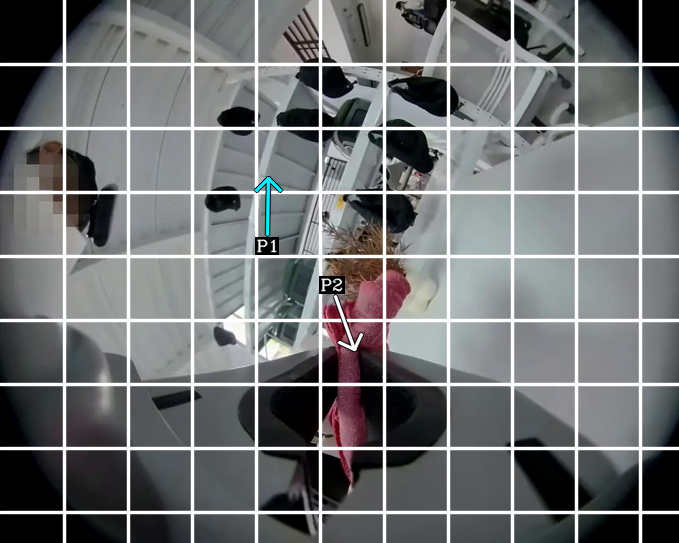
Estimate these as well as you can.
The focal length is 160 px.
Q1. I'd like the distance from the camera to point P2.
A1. approximately 97 millimeters

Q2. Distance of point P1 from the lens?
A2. approximately 703 millimeters

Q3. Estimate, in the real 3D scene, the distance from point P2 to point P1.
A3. approximately 899 millimeters

